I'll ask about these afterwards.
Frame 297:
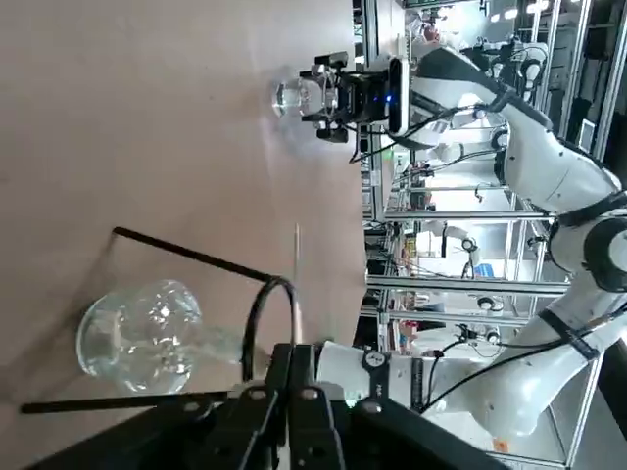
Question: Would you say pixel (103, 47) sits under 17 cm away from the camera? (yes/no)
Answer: No.

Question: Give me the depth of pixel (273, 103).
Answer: 54.0 cm.

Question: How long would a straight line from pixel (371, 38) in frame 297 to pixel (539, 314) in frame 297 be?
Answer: 149.6 cm.

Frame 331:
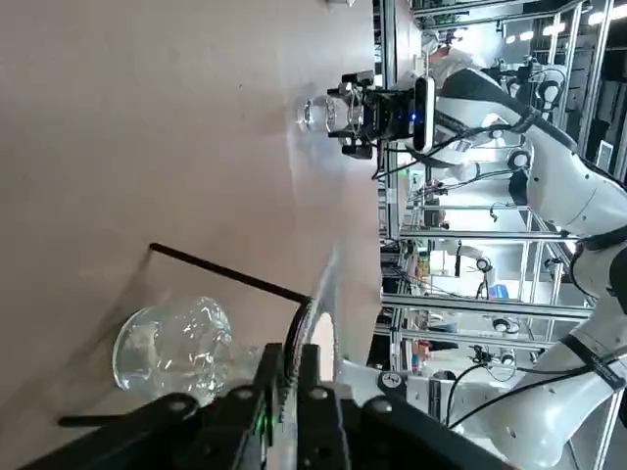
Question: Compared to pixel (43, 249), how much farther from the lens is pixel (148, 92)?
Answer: 6.7 cm.

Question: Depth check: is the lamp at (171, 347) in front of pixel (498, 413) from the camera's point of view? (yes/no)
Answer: Yes.

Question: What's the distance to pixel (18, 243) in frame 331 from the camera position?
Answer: 18.1 cm.

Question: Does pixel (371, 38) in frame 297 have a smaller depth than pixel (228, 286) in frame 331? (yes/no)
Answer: No.

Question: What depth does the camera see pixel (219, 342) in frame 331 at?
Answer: 24.4 cm.

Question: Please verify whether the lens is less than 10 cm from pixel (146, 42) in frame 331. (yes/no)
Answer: No.

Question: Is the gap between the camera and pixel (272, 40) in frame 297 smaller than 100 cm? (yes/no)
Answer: Yes.

